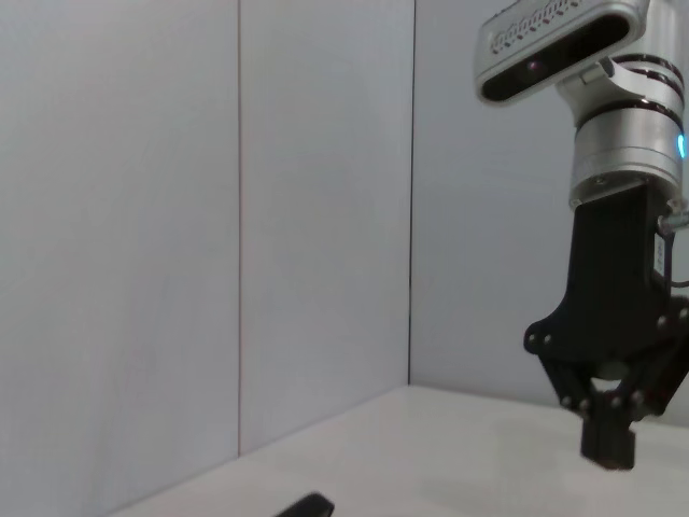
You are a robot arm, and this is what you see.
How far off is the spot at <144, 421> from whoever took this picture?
~57.5 cm
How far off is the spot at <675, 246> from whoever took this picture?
~83.0 cm
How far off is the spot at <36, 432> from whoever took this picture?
~48.6 cm
